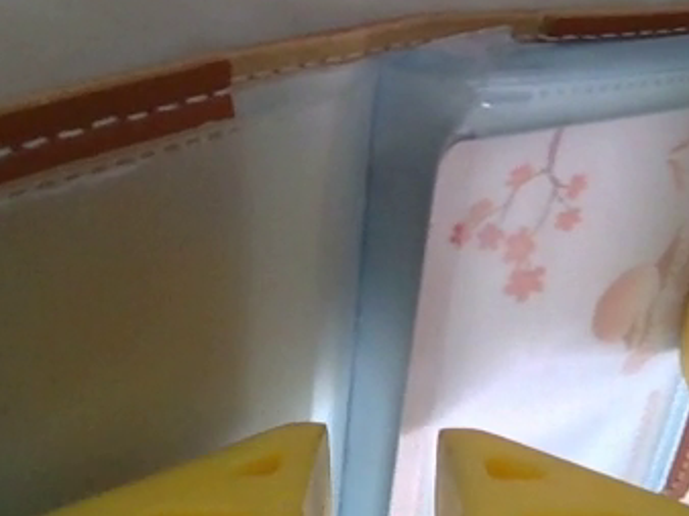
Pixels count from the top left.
In this image, the pale credit card near (596, 268) sits on the gripper's right.
In the wrist view, the vertical jog that puts the tool tip in line with the pale credit card near (596, 268) is 1.3 cm up.
